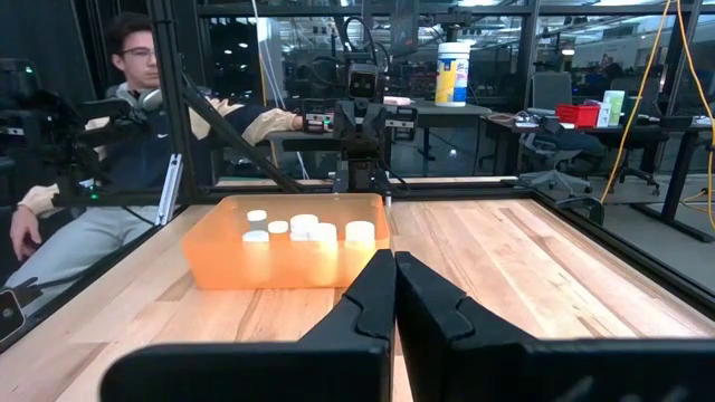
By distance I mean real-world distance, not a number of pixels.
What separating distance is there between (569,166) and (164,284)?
11.626 ft

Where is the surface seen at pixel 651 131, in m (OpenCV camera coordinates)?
(2.013, -0.498, 2.501)

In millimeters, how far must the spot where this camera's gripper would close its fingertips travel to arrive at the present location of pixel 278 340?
307

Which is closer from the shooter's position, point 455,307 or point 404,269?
point 455,307

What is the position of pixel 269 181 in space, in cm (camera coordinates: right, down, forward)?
(-23.2, -5.1, 88.7)

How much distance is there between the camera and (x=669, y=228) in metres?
2.65

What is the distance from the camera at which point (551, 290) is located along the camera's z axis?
44.9cm

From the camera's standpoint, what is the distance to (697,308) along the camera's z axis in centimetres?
40.8

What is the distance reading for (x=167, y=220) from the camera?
0.68m

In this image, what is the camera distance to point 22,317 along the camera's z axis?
0.40m

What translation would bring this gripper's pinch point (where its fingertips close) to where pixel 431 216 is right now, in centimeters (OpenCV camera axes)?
(12.0, 0.8, 59.0)

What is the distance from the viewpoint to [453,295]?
0.244 ft

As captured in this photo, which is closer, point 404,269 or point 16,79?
point 404,269

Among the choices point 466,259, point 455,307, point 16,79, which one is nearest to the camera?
point 455,307

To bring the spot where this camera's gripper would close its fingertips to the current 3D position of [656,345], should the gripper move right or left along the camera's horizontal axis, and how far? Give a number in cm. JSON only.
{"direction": "right", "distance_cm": 1.8}

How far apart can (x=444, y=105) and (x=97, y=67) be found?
219.2cm

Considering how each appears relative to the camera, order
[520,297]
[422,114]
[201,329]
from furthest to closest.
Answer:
[422,114], [520,297], [201,329]

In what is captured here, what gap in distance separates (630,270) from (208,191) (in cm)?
79.6

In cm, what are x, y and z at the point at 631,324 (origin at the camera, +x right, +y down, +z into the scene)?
(28.8, 13.2, 38.4)

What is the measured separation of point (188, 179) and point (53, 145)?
0.23 metres

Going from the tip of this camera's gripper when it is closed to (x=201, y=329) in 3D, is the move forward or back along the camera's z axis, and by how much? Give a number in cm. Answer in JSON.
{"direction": "forward", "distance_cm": 27.7}

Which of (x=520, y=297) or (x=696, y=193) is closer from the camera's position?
(x=520, y=297)

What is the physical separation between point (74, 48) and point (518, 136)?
2.94 metres

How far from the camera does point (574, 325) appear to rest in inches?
15.20

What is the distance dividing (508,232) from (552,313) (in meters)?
0.23

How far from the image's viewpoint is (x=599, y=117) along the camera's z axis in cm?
236.5

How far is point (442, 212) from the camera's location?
2.335 ft
